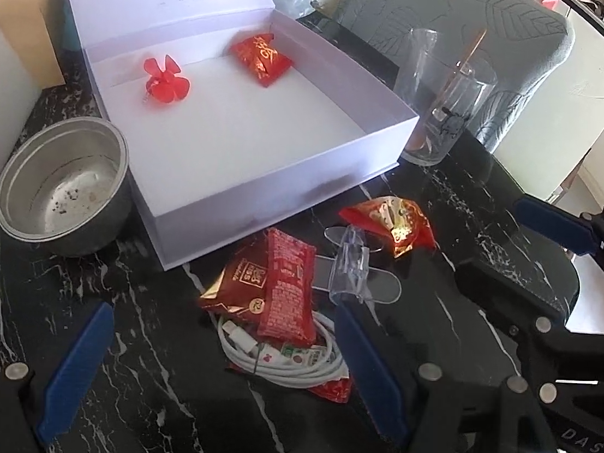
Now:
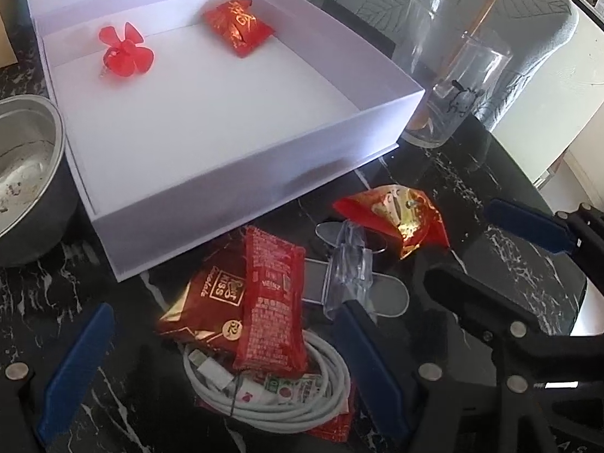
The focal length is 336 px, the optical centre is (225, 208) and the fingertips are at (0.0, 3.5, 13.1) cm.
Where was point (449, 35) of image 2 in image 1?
[441, 67]
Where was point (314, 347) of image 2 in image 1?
[321, 324]
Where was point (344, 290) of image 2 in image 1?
[346, 278]
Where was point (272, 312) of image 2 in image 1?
[288, 292]
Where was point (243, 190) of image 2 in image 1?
[268, 199]
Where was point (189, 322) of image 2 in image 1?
[223, 299]
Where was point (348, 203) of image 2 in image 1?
[351, 211]
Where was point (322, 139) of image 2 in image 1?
[334, 158]
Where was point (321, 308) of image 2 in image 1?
[327, 294]
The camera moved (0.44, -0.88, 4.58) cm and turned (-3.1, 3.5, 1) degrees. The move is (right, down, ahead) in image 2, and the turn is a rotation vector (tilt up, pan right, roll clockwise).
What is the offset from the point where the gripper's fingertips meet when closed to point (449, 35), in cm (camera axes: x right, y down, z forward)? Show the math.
Match in image 1: (441, 67)
Lens distortion: too large to triangulate
Depth by eye ≈ 15.5 cm
Right of the camera ≈ 14.1 cm
Down from the camera ≈ -10.8 cm
From the fingertips = (right, down, depth) - fingertips = (14.1, -10.8, 15.5) - (0.0, 3.5, 13.1) = (14.1, -14.3, 2.4) cm
Between the fingers? no
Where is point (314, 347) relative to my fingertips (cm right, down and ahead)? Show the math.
Match in image 1: (321, 324)
Lens distortion: large, but it mostly cancels out here
With the camera's turn undone = (321, 324) rotated by (3.1, -3.5, -1) degrees = (300, 301)
Disparity in y = 301 - 347 = -46 px
Pixels from centre = 301 - 208 = 93 px
Depth = (focal length · move down - pixels from centre · move ahead) / disparity = (336 · (-0.88) - 93 · 4.58) / (-46) = (-295.68 - 425.94) / (-46) = -721.62 / (-46) = 15.7 cm
Right of the camera ≈ 4.6 cm
Down from the camera ≈ 7.2 cm
From the fingertips = (right, down, depth) - fingertips = (4.6, 7.2, 15.7) - (0.0, 3.5, 13.1) = (4.6, 3.7, 2.6) cm
Between the fingers? no
